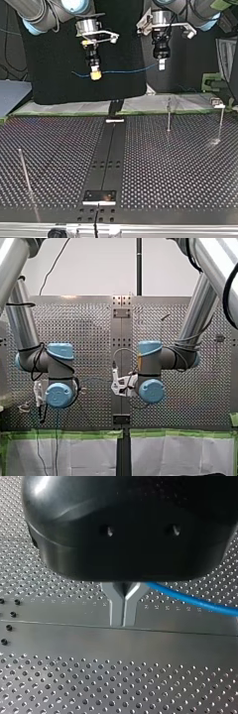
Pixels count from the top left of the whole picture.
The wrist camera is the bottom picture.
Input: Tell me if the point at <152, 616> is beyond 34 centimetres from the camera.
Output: yes
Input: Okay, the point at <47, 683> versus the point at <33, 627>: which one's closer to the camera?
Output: the point at <47, 683>
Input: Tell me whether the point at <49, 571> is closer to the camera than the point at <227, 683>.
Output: no
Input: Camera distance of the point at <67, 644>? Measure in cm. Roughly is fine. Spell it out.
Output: fifty-one centimetres
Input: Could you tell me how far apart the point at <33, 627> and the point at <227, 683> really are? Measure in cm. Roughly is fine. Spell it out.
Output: thirty-four centimetres
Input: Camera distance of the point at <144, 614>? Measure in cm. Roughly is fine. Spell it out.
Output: fifty-seven centimetres
